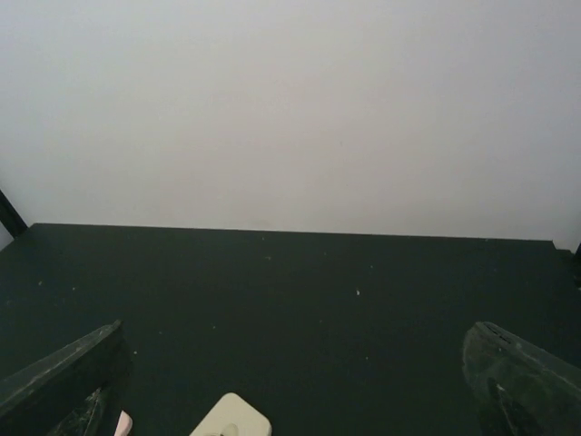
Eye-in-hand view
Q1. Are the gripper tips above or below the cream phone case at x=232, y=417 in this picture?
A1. above

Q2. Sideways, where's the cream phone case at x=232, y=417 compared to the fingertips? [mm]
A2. 71 millimetres left

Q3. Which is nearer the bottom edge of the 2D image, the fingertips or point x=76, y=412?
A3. point x=76, y=412

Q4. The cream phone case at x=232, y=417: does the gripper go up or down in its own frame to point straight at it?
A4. down

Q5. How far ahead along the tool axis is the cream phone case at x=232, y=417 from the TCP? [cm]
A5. about 20.1 centimetres

